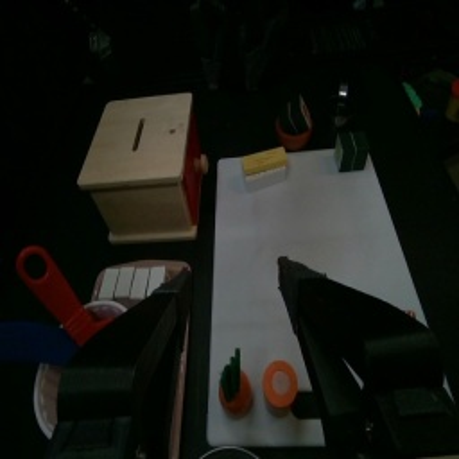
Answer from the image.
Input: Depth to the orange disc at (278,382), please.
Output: 270 mm
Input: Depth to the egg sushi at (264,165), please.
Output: 403 mm
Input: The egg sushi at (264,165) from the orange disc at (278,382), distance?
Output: 224 mm
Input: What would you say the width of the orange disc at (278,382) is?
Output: 32 mm
